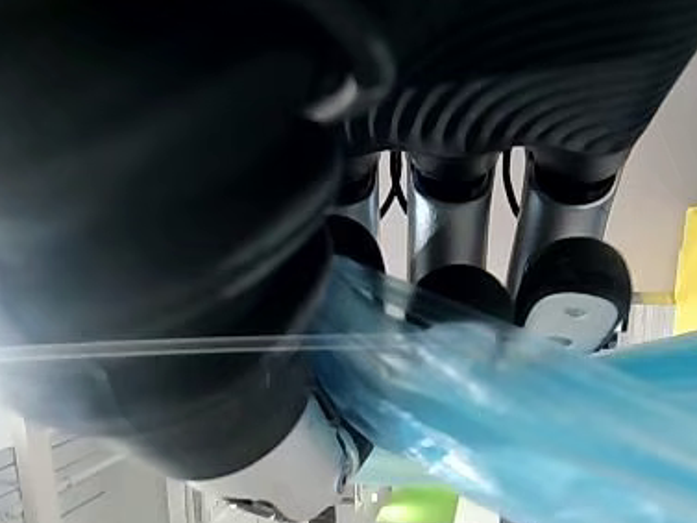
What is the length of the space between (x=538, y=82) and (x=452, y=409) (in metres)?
0.05

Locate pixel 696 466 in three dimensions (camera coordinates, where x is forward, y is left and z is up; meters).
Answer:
(0.084, -0.058, -0.034)

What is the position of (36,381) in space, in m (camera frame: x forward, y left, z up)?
(0.068, 0.037, -0.014)

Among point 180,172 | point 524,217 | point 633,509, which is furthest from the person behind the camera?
point 524,217

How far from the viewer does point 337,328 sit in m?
0.09

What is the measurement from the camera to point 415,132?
0.262 feet

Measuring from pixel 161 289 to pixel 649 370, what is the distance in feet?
0.27

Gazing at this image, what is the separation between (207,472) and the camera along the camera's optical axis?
0.09m

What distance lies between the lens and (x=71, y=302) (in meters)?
0.06

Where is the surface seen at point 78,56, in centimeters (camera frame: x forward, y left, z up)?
(5.4, 2.3, 1.7)

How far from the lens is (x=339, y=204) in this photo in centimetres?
10.5

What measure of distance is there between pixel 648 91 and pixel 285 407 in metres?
0.07

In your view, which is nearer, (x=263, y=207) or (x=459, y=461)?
(x=263, y=207)

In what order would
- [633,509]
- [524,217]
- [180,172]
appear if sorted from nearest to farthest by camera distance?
[180,172] → [633,509] → [524,217]

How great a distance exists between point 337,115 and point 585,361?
2.38 inches

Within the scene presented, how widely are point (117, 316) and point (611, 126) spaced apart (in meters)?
0.07

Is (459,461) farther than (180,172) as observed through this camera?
Yes

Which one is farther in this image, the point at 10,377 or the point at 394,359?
the point at 394,359

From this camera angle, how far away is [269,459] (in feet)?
0.31

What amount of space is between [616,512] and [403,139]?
7.0 centimetres

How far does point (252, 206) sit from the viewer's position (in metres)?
0.06

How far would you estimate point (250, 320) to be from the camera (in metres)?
0.07

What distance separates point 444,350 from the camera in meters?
0.09
